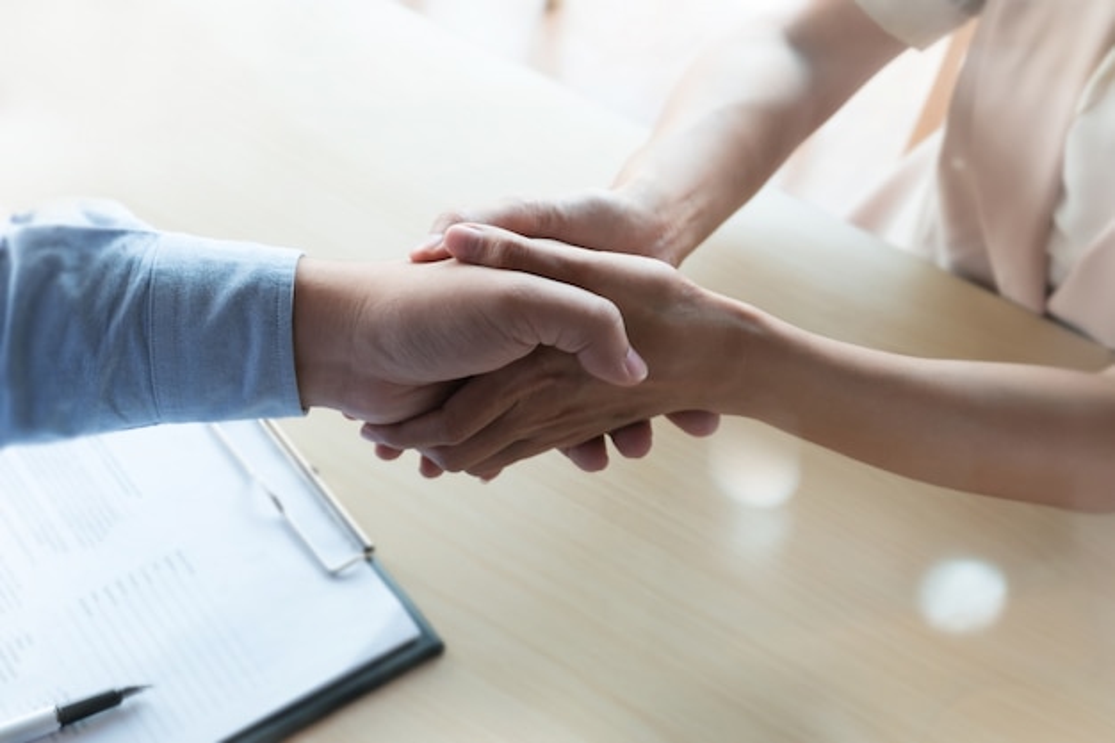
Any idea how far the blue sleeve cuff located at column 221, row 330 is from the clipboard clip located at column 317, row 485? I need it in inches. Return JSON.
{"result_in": 3.9}
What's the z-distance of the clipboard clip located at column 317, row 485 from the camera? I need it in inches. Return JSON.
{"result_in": 32.6}
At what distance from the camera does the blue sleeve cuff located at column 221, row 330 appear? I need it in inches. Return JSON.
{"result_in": 30.8}
